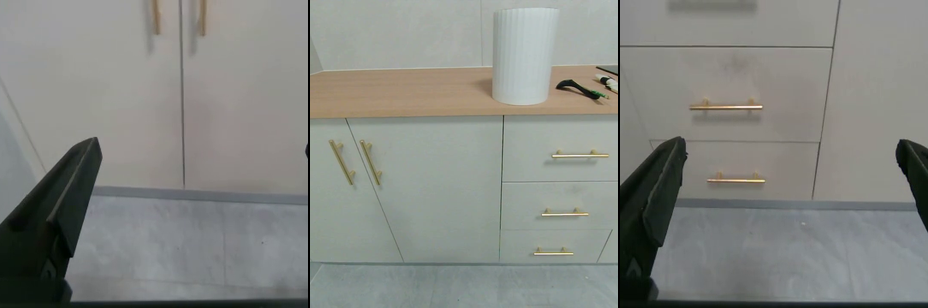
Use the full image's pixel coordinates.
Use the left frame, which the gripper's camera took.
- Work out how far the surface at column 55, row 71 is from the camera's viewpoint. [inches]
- 23.5 in.
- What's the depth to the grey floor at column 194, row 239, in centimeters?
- 78.9 cm.
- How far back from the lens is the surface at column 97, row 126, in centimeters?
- 67.9 cm.
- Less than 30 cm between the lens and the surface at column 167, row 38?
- No.
